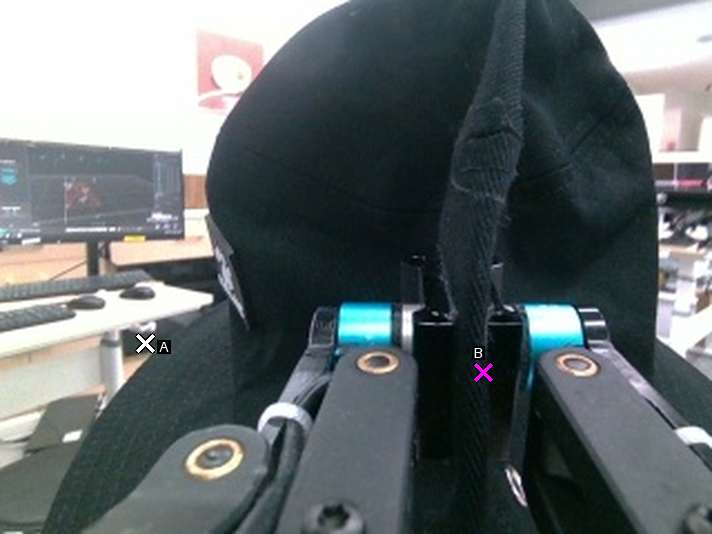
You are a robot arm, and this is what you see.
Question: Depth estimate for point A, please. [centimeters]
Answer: 250.2

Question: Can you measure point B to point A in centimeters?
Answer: 266.6

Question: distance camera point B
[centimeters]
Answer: 8.2

